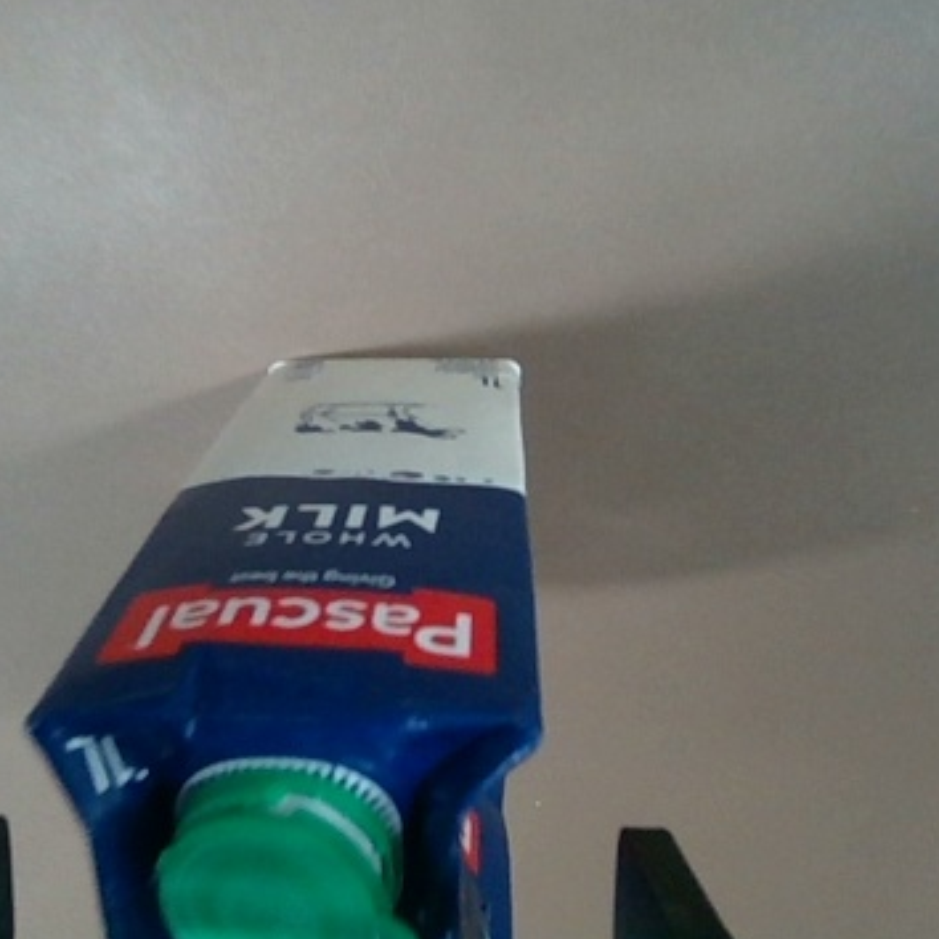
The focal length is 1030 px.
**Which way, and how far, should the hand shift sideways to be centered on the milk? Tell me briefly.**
Looks like 0.3cm right.

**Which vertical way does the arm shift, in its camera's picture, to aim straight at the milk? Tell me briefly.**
Camera frame says up.

